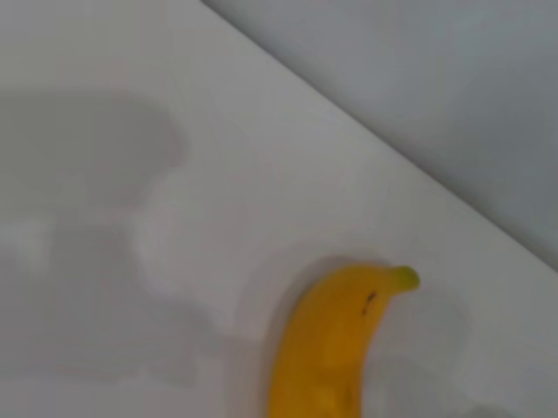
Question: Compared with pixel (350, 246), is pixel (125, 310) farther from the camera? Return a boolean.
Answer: false

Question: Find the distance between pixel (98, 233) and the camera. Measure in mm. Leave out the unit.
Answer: 218

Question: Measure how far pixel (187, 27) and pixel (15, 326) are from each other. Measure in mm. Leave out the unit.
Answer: 160

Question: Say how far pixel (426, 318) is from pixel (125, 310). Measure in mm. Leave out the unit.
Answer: 174

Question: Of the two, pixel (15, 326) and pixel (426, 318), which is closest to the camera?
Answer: pixel (15, 326)

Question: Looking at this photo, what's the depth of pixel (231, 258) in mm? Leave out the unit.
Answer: 248

